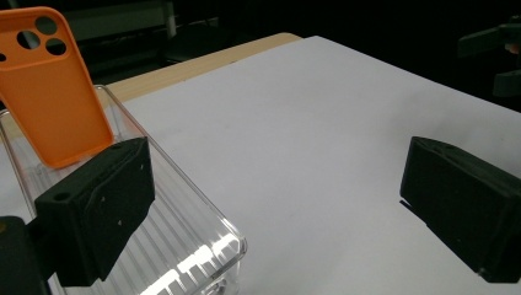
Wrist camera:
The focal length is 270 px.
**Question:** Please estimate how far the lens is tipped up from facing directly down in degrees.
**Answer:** 47

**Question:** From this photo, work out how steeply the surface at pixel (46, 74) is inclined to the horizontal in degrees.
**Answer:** 76

